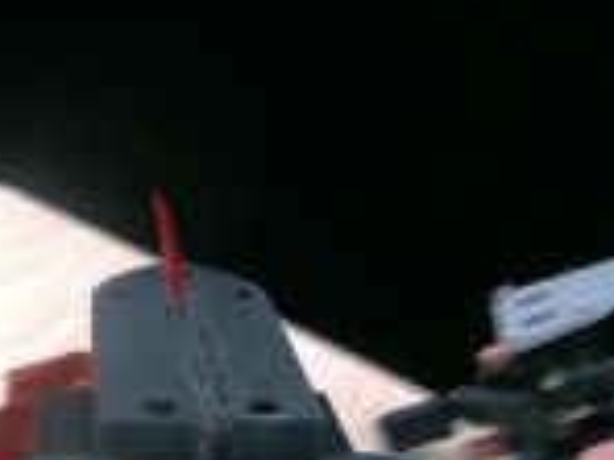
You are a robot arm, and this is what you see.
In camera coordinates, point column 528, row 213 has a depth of 127 centimeters.
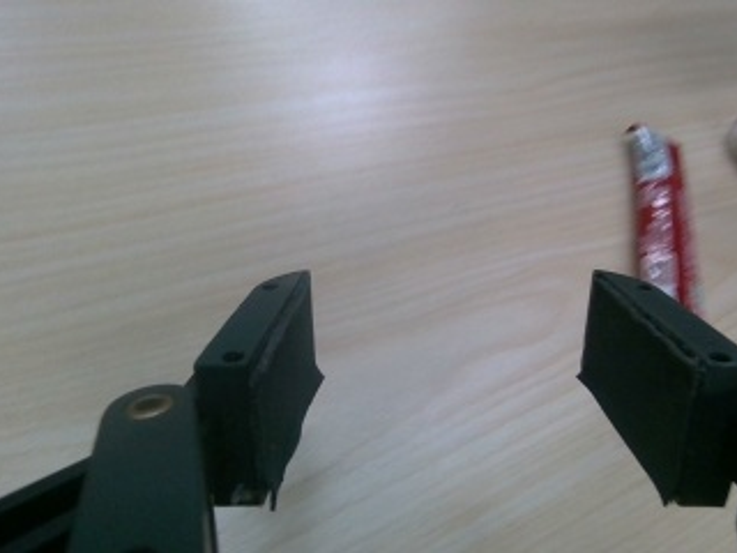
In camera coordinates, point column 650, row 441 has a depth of 8 centimeters.
